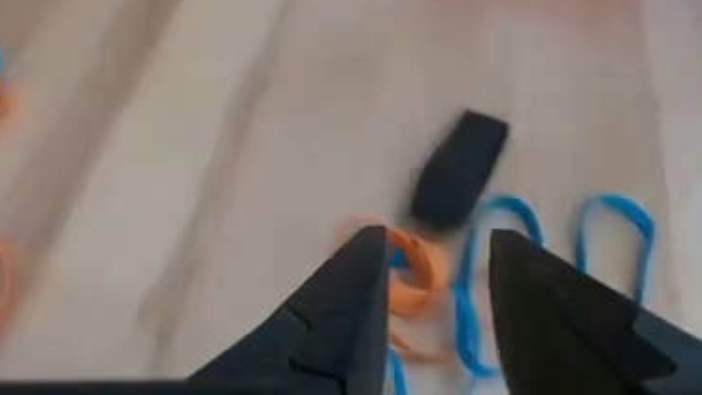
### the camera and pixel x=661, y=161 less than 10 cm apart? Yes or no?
No

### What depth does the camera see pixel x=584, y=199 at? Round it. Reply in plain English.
Depth: 26 cm.

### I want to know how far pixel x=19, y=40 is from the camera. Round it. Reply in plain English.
I'd say 25 cm.

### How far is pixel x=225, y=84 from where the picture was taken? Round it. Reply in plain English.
It's 26 cm away.

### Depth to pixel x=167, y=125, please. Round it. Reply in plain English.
Approximately 24 cm.

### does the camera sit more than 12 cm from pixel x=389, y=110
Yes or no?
Yes

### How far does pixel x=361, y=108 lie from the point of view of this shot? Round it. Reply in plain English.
Somewhere near 26 cm.

